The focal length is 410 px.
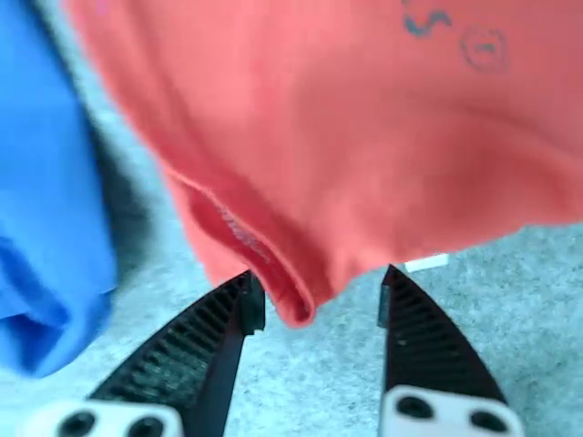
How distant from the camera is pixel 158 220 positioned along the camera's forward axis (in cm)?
14.9

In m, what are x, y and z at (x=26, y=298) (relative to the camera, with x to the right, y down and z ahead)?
(-0.089, 0.030, 0.146)

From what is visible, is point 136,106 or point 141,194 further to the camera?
point 141,194

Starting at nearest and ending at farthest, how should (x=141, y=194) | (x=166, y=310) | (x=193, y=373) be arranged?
(x=193, y=373), (x=141, y=194), (x=166, y=310)

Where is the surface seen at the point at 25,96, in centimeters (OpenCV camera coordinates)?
(-7.6, -3.5, 12.3)

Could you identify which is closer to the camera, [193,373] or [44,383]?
[193,373]

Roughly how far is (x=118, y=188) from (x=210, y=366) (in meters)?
0.08

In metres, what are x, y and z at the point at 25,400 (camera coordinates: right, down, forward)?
(-0.123, 0.090, 0.198)

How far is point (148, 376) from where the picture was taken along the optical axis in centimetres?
8.5

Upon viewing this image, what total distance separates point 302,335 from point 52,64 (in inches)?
5.21

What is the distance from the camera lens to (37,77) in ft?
0.40

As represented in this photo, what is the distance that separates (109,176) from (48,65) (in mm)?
38

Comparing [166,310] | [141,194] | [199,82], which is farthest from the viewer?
[166,310]

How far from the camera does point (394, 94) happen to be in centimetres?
11.4

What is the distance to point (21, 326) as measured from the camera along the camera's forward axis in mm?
155

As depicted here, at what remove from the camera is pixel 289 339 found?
17.5cm

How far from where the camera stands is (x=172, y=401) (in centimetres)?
7.9

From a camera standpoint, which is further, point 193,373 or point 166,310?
point 166,310

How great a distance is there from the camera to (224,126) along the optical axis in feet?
0.40

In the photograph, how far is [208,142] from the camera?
12.2 centimetres

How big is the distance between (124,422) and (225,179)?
0.232ft

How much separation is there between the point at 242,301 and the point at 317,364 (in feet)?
0.27

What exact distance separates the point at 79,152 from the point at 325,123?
0.08 meters
